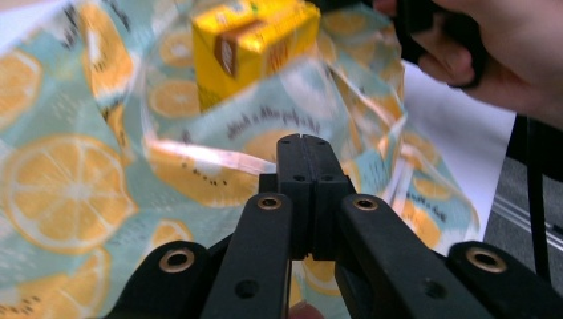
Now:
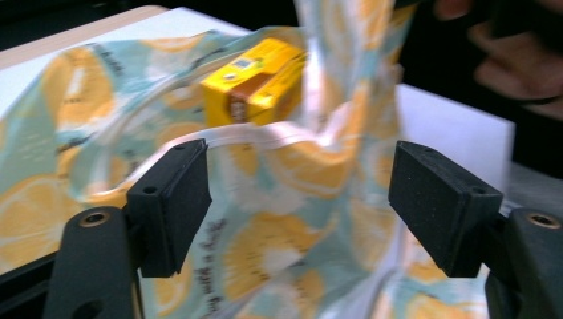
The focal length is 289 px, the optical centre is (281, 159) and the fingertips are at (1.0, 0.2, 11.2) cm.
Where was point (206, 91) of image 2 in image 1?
[196, 30]
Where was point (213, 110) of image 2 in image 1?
[204, 55]
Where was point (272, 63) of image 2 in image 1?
[269, 12]
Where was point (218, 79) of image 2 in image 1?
[208, 16]
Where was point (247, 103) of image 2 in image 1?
[236, 45]
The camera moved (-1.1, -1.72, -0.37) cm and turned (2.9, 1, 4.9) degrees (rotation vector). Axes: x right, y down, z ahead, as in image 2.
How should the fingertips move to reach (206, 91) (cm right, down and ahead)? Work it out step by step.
In image 1: (196, 30)
Lens distortion: small
Without the rotation = (196, 30) rotated by (-2.9, -1, -4.9) degrees = (182, 54)
Disparity in y = 54 - 91 = -37 px
Pixels from centre = 54 - 159 = -105 px
Depth = (focal length * move down - pixels from centre * move ahead) / disparity = (289 * (-1.72) - (-105) * (-0.37)) / (-37) = (-497.08 - 38.85) / (-37) = -535.93 / (-37) = 14.5 cm
Right of the camera = (x - centre x) * depth / focal length = (206 - 281) * 14.5 / 289 = -3.8 cm
Down from the camera = (y - centre y) * depth / focal length = (91 - 159) * 14.5 / 289 = -3.4 cm
Offset = (right, down, depth) - fingertips = (-3.8, -3.4, 14.5) - (1.0, 0.2, 11.2) = (-4.8, -3.6, 3.3) cm
If I closed now, would that point be between the fingertips? no
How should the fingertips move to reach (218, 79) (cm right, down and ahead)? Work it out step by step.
In image 1: (208, 16)
Lens distortion: small
Without the rotation = (208, 16) rotated by (-2.9, -1, -4.9) degrees = (193, 40)
Disparity in y = 40 - 79 = -39 px
Pixels from centre = 40 - 159 = -119 px
Depth = (focal length * move down - pixels from centre * move ahead) / disparity = (289 * (-1.72) - (-119) * (-0.37)) / (-39) = (-497.08 - 44.03) / (-39) = -541.11 / (-39) = 13.9 cm
Right of the camera = (x - centre x) * depth / focal length = (218 - 281) * 13.9 / 289 = -3.0 cm
Down from the camera = (y - centre y) * depth / focal length = (79 - 159) * 13.9 / 289 = -3.8 cm
Offset = (right, down, depth) - fingertips = (-3.0, -3.8, 13.9) - (1.0, 0.2, 11.2) = (-4.0, -4.0, 2.7) cm
If I closed now, would that point be between the fingertips? no
